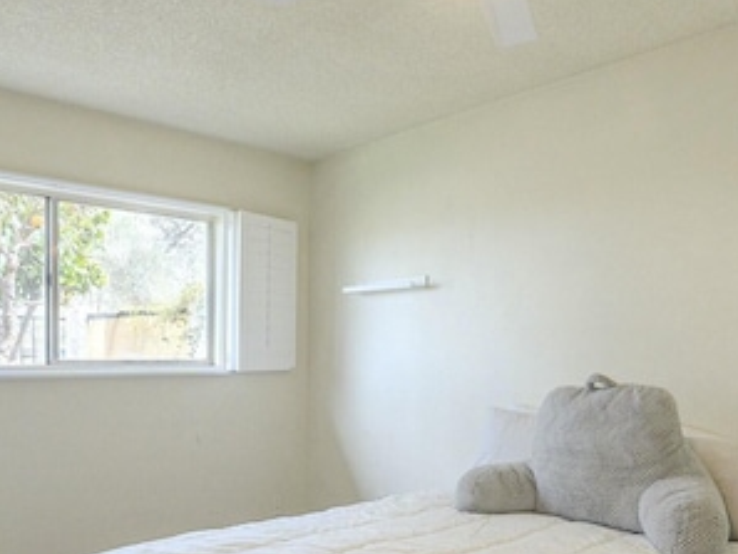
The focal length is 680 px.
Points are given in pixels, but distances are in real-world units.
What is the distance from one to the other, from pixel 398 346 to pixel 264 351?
2.82 feet

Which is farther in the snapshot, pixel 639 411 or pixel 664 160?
pixel 664 160

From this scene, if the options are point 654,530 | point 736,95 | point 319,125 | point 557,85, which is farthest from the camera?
point 319,125

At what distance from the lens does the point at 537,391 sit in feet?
10.1

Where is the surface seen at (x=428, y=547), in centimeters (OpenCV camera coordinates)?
(18, 80, 192)

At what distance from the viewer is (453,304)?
11.6ft

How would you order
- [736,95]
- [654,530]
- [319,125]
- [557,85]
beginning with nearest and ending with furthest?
[654,530] < [736,95] < [557,85] < [319,125]

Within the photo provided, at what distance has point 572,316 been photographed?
3.00m

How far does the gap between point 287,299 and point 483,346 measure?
56.2 inches

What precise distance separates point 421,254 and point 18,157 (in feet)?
6.59

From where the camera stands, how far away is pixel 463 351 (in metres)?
3.44

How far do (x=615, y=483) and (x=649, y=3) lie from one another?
1.66 metres

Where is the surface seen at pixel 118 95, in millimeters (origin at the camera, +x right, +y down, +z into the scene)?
(-1180, -832, 3420)

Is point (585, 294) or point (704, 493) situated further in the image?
point (585, 294)

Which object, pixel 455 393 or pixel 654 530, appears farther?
pixel 455 393

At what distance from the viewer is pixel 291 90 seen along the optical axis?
130 inches

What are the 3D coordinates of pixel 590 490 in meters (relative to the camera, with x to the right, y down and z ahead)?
(0.74, 0.72, 2.18)

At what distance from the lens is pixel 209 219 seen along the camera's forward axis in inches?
162

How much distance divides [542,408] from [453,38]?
4.82 ft

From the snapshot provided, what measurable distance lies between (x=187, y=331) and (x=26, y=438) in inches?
41.4

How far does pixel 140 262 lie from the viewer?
3851 millimetres

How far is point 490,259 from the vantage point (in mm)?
3373

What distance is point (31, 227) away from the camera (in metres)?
3.47
